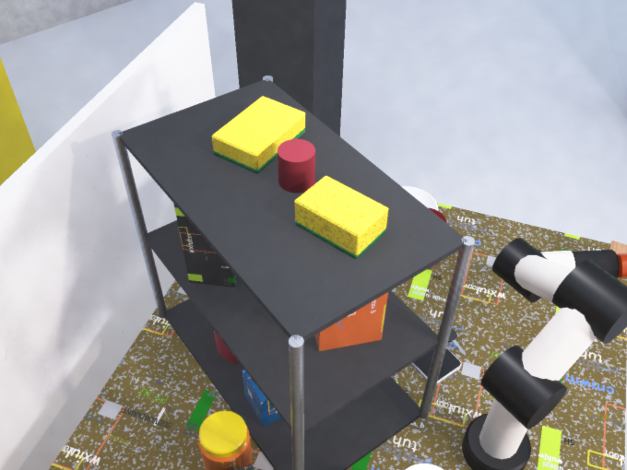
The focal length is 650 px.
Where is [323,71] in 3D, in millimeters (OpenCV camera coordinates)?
(33, -546, 2183)

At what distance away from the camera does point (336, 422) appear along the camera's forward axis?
990 millimetres

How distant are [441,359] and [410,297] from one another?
29.3 centimetres

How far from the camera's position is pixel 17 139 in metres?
2.315

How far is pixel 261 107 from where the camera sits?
861mm

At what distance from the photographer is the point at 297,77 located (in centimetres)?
211.6

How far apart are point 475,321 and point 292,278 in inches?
21.82

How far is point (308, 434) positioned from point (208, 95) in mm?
731

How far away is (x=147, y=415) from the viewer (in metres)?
1.006

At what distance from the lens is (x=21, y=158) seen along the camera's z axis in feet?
7.745

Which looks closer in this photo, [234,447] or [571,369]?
[234,447]

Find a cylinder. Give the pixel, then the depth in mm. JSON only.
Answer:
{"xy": [296, 165], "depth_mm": 758}

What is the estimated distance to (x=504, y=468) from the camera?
91.1 centimetres

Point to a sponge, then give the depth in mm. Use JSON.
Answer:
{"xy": [341, 217], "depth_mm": 704}

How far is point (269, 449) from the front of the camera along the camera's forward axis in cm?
95.8

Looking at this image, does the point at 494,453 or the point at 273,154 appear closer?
the point at 273,154

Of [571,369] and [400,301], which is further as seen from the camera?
[571,369]

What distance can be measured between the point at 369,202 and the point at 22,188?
47.9 cm

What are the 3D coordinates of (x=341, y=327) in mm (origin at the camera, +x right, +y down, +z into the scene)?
(36, 118, 827)
